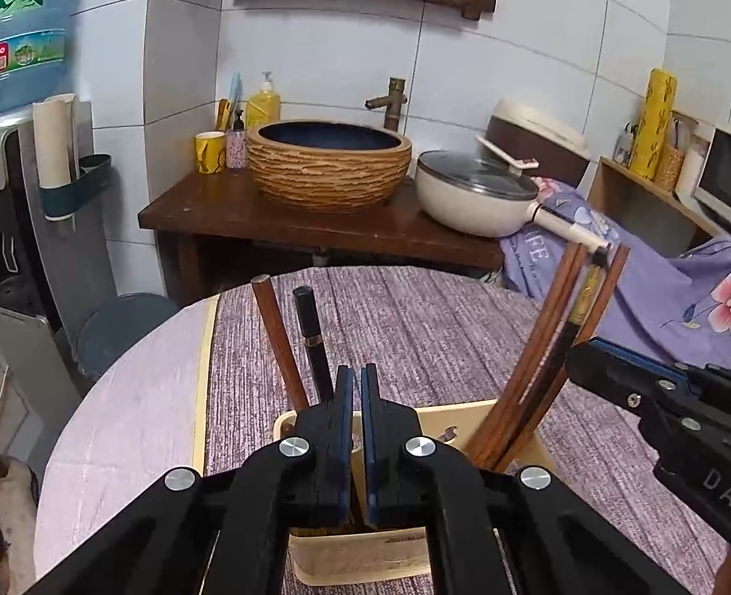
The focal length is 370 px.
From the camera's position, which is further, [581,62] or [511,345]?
[581,62]

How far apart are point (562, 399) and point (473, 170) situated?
525mm

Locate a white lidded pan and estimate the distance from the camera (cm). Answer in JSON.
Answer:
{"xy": [474, 194], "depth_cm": 67.6}

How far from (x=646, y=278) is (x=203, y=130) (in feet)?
3.975

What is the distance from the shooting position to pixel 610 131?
3.187 feet

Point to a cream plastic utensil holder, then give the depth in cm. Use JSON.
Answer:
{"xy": [359, 562], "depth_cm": 16.8}

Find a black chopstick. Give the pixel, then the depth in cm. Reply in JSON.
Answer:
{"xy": [308, 327], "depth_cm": 14.4}

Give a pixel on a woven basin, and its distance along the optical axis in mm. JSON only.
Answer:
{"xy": [329, 170], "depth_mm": 672}

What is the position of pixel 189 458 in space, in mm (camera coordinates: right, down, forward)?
(-162, 152, 293)

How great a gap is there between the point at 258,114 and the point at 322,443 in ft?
3.425

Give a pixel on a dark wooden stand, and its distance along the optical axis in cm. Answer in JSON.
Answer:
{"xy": [251, 212], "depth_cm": 73.6}

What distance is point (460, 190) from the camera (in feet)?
2.235

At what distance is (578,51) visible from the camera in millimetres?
827

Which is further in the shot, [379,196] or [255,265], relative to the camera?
[255,265]

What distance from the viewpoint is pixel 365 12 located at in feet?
2.670

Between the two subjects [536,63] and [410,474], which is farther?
[536,63]

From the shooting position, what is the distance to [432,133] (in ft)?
3.365

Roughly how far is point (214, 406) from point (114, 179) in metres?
0.686

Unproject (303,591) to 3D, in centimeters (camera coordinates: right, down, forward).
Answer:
(-4.6, 22.8, 21.6)

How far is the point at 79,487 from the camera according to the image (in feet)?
0.759

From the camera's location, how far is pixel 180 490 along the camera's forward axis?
0.064 m

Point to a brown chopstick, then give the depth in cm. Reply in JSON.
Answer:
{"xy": [272, 333], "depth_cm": 14.2}

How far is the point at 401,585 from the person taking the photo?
8.97 inches
